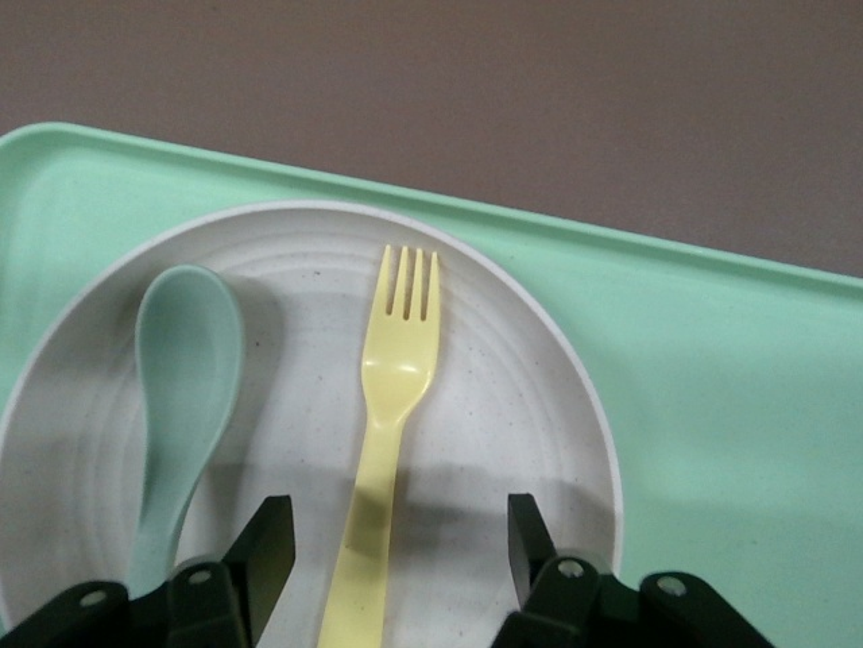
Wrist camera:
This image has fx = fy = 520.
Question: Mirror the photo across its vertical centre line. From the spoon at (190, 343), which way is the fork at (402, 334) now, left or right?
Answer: Left.

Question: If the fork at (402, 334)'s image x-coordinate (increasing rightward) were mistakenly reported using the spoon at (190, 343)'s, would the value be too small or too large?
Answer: Too small.

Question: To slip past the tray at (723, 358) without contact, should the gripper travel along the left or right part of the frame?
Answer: Left.

